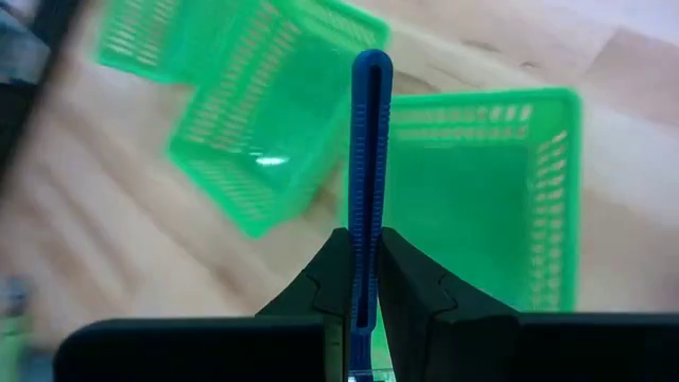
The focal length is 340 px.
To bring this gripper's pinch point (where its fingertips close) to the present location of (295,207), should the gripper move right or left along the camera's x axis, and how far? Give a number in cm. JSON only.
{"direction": "left", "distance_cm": 4.0}

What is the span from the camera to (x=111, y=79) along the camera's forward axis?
0.372 metres

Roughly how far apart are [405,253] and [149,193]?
319 mm

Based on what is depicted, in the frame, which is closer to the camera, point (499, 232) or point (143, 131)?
point (499, 232)

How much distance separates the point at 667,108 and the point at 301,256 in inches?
9.27

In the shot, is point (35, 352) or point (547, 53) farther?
point (35, 352)

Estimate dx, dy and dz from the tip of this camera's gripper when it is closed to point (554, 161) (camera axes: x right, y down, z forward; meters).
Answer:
(0.097, -0.032, 0.061)

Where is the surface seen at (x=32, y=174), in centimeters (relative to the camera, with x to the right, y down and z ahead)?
(-37.6, -1.7, 42.1)

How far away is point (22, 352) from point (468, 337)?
541mm

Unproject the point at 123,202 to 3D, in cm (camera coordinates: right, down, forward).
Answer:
(-21.7, 1.4, 34.8)

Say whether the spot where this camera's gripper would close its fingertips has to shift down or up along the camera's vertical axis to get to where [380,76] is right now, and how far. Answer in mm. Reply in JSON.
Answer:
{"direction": "up", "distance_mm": 46}

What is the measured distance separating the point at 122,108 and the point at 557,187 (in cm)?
39.5

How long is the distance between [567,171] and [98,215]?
1.360 feet

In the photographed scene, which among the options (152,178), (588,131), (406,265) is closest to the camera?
(406,265)

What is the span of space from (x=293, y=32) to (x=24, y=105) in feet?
1.263

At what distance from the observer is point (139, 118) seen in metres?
0.349

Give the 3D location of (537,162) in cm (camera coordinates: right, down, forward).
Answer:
(11.4, -1.5, 19.6)

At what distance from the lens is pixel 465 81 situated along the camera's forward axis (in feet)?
0.730

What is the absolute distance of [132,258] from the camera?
1.101ft

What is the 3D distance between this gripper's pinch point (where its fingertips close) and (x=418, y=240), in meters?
0.124

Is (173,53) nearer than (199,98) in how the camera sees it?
No

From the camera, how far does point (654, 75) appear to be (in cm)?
18.3

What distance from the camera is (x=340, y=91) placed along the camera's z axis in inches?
10.05

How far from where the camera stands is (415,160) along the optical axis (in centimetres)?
22.9

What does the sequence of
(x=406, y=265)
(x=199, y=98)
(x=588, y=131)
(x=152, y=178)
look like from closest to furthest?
1. (x=406, y=265)
2. (x=588, y=131)
3. (x=199, y=98)
4. (x=152, y=178)

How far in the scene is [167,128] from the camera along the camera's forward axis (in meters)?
0.331

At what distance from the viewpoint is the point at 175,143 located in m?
0.253
